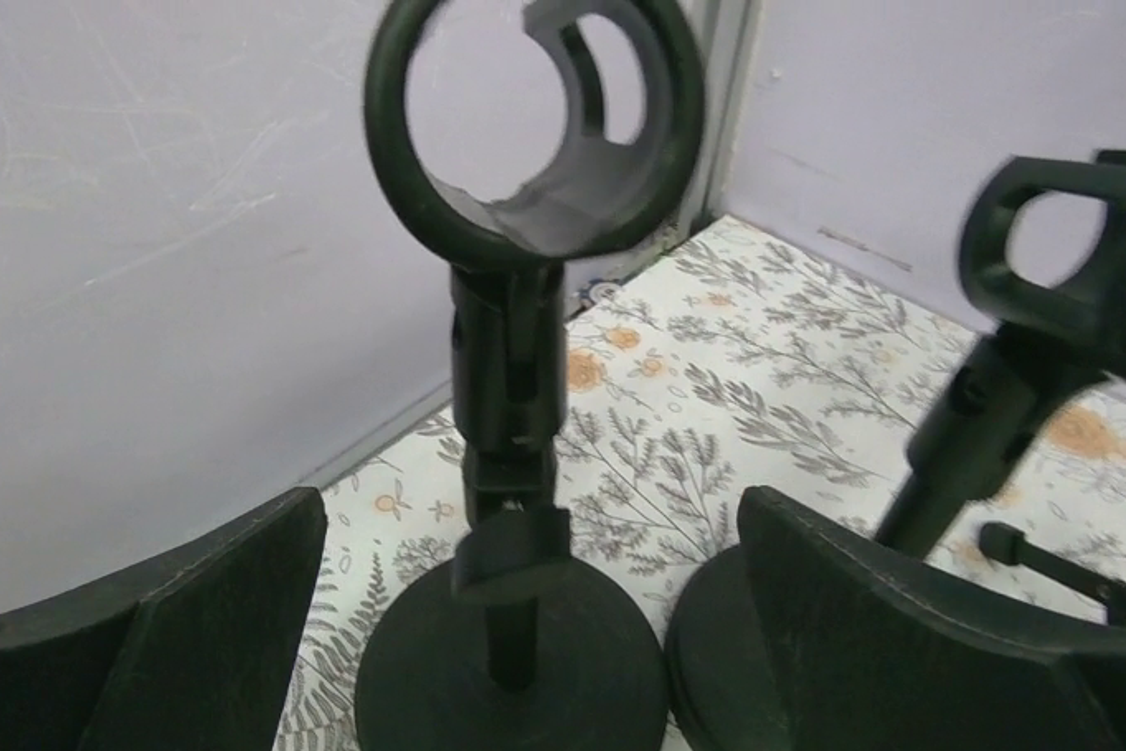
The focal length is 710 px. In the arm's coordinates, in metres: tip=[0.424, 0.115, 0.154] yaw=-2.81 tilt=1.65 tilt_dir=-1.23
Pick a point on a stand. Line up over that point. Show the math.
Stand: at (510, 700)
Where the gripper would land: (536, 492)
Offset right in the image ~ -0.005 m
Offset up in the image ~ 0.005 m (measured in the arm's xy plane; from this camera angle, the point appears below the landing spot)
Image right, in the arm's axes = (cos(yaw), sin(yaw)) = (cos(-2.81), sin(-2.81)) = (-0.946, -0.326)
Image up, in the arm's axes = (-sin(yaw), cos(yaw)) = (0.326, -0.946)
Move = offset right * image right + offset up * image up = -0.005 * (-0.946, -0.326) + 0.005 * (0.326, -0.946) = (0.006, -0.003) m
Target = tip + move = (0.424, 0.115) + (0.006, -0.003) = (0.430, 0.112) m
Distance to move = sqrt(0.006**2 + (-0.003)**2) = 0.007 m
Lined up before moving (within 0.02 m)? 0.007 < 0.02, so yes
